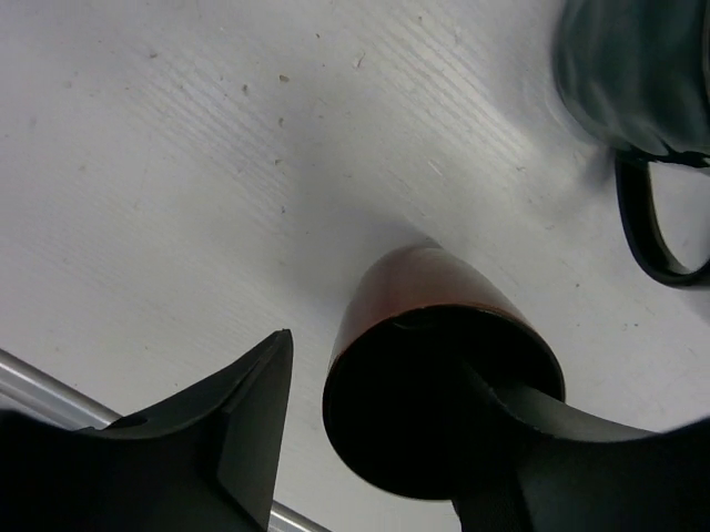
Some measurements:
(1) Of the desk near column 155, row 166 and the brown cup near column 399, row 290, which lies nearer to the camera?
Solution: The brown cup is nearer the lens.
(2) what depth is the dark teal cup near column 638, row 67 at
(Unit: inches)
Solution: Roughly 4.3 inches.
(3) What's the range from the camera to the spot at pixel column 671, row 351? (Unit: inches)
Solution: It's 8.4 inches away.
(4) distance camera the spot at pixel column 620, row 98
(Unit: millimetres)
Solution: The camera is 125 millimetres from the spot at pixel column 620, row 98.
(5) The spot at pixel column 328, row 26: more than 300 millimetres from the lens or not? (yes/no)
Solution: No
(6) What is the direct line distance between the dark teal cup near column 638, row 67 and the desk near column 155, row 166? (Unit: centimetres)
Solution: I get 17.0 centimetres.
